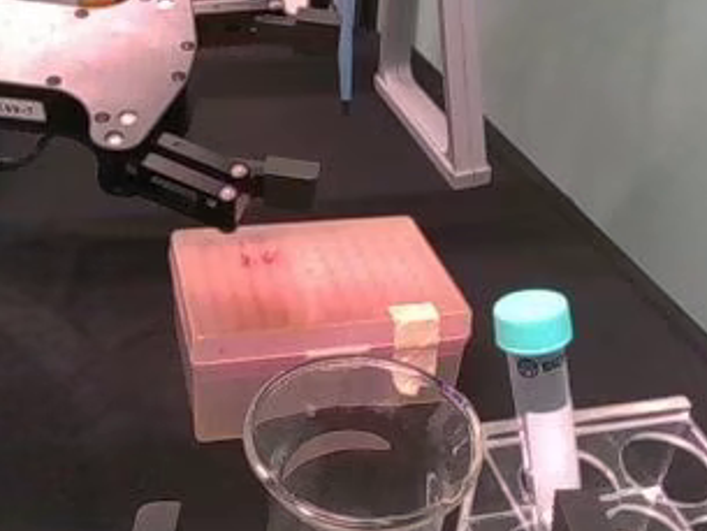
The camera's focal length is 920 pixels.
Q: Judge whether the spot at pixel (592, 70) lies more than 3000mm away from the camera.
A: no
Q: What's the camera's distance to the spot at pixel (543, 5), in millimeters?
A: 1290mm
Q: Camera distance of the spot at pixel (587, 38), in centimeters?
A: 119.7cm
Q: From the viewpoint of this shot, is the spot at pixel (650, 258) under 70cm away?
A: no
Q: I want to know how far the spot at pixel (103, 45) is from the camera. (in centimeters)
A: 31.6cm
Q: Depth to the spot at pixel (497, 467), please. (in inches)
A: 11.2in
